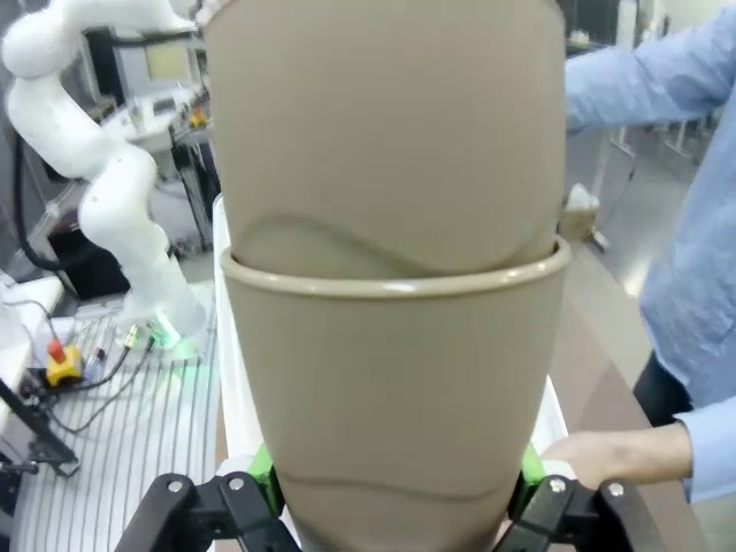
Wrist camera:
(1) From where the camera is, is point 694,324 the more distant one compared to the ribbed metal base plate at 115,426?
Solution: No
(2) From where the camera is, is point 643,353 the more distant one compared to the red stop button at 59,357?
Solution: Yes
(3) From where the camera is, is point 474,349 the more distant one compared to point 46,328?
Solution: No
